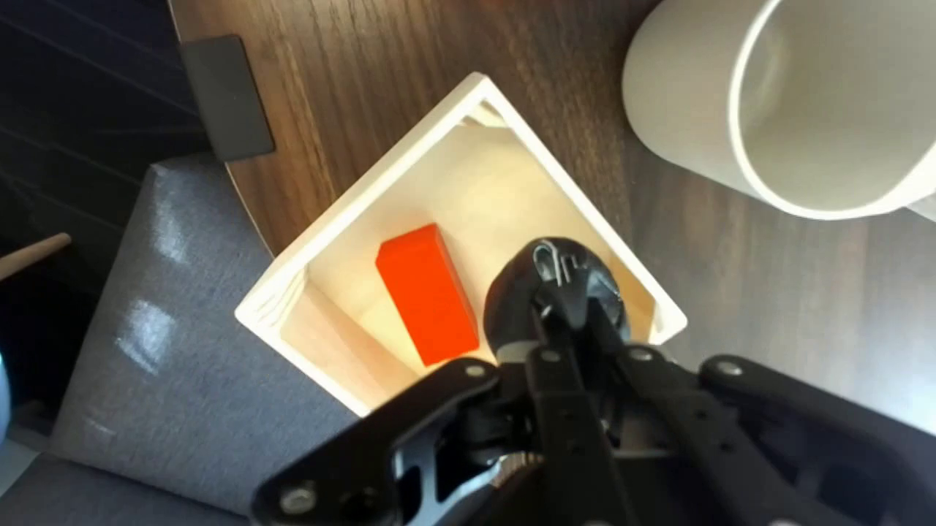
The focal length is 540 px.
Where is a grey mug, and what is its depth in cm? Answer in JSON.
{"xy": [688, 102], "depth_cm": 17.5}
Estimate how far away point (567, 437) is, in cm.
9.1
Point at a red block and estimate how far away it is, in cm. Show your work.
Location: (428, 296)
Opposite edges: (397, 309), (460, 282)
Apparent size = √((460 - 397)² + (309 - 282)²) = 69 px
Physical size ≈ 3.2 cm
Depth = focal length × physical size / apparent size = 540 × 3.2 / 69 = 25.0 cm
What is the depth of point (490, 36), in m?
0.231
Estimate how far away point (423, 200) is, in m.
0.256
